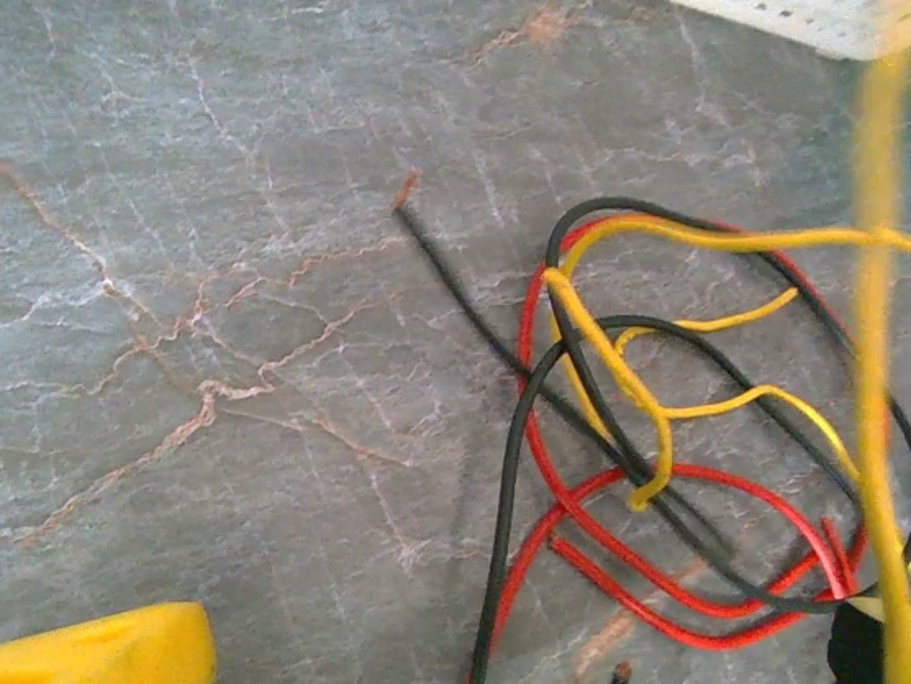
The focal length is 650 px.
> If this photo were rotated a quarter turn anticlockwise, which part would the white basket at (836, 28) end up in, bottom or top?
Top
> For someone being photographed and looking back at this camera, is the white basket at (836, 28) on their left or right?
Left
